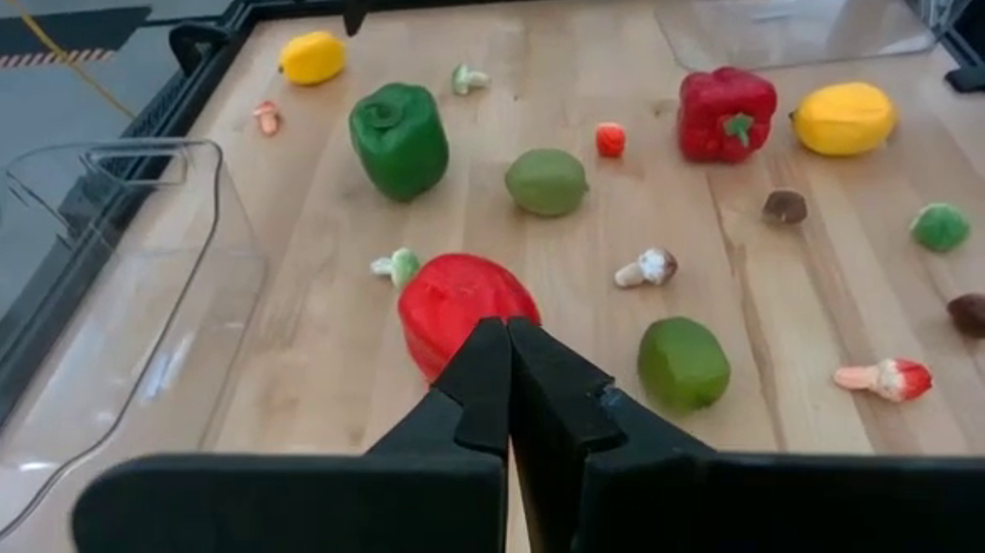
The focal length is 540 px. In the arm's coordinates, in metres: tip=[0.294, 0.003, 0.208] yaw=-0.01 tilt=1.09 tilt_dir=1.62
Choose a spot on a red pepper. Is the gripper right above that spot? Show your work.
Red pepper: pixel (726, 96)
Going straight down, the gripper lands: below the image
Gap right in the image ~ 0.177 m
Gap up in the image ~ 0.299 m
Image right, in the arm's axes = (cos(yaw), sin(yaw)) = (cos(-0.01), sin(-0.01)) = (1.000, -0.010)
Image up, in the arm's axes = (-sin(yaw), cos(yaw)) = (0.010, 1.000)
Move = gap right * image right + gap up * image up = 0.177 * (1.000, -0.010) + 0.299 * (0.010, 1.000) = (0.180, 0.297) m
Goal = tip + move = (0.294, 0.003) + (0.180, 0.297) = (0.474, 0.300) m
Length of the move = sqrt(0.180**2 + 0.297**2) = 0.347 m
Lined up (within 0.02 m)? 0.347 >= 0.02, so no
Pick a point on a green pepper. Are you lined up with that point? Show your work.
Green pepper: pixel (395, 126)
Going straight down, the gripper lands: below the image
Gap right in the image ~ -0.070 m
Gap up in the image ~ 0.284 m
Image right, in the arm's axes = (cos(yaw), sin(yaw)) = (cos(-0.01), sin(-0.01)) = (1.000, -0.010)
Image up, in the arm's axes = (-sin(yaw), cos(yaw)) = (0.010, 1.000)
Move = gap right * image right + gap up * image up = -0.070 * (1.000, -0.010) + 0.284 * (0.010, 1.000) = (-0.067, 0.285) m
Goal = tip + move = (0.294, 0.003) + (-0.067, 0.285) = (0.227, 0.288) m
Length of the move = sqrt((-0.067)**2 + 0.285**2) = 0.293 m
Lined up (within 0.02 m)? 0.293 >= 0.02, so no
